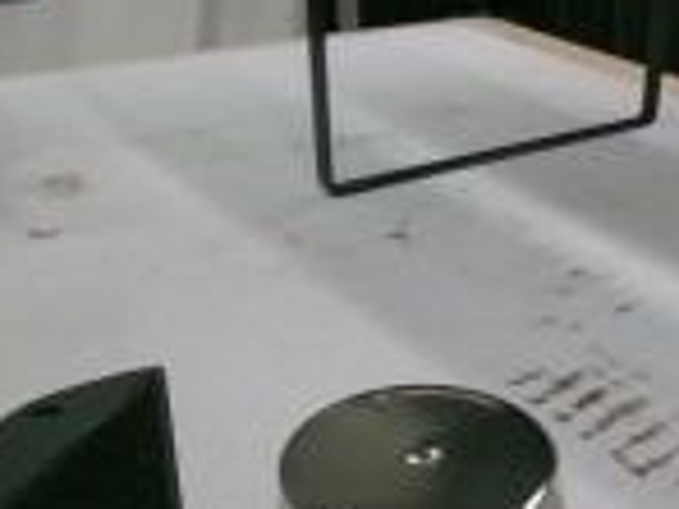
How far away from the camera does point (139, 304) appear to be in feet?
1.186

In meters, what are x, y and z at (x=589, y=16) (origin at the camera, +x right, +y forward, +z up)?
(0.371, 1.465, 0.354)

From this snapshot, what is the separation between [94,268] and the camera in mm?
390

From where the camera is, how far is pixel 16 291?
0.375m

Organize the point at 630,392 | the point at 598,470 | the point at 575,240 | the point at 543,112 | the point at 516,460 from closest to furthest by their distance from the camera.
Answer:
the point at 516,460
the point at 598,470
the point at 630,392
the point at 575,240
the point at 543,112

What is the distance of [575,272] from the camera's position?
1.209 feet

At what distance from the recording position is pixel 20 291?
14.77 inches

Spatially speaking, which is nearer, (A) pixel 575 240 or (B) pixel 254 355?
(B) pixel 254 355

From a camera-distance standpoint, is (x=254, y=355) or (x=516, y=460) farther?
(x=254, y=355)

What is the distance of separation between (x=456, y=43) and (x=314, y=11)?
26.9 centimetres

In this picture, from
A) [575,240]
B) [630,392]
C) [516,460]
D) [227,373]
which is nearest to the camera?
[516,460]

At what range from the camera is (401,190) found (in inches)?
17.71

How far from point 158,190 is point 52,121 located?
0.117 meters

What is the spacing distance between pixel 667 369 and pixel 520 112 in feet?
0.877

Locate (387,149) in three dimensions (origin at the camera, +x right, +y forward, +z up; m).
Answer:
(0.026, 0.500, 0.051)

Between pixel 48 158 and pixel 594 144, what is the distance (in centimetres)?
25.8

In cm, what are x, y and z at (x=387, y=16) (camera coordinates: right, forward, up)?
(11.0, 211.7, 48.6)

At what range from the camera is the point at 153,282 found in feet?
1.240

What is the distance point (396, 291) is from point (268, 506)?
0.402 feet

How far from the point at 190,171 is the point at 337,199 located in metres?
0.074

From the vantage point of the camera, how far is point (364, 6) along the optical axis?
209.2 cm

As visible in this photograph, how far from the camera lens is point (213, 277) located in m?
0.378

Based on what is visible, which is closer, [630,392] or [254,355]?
[630,392]
